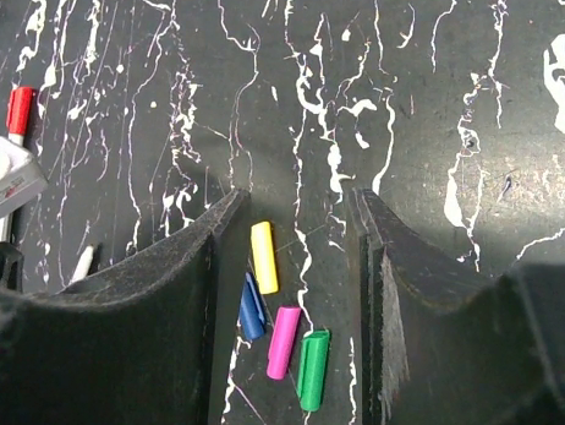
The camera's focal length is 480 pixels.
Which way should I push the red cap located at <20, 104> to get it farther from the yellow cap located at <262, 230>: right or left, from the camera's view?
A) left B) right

A

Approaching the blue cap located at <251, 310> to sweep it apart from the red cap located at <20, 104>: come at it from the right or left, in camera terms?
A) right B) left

B

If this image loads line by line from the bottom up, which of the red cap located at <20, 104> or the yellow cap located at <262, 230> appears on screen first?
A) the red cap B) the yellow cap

B

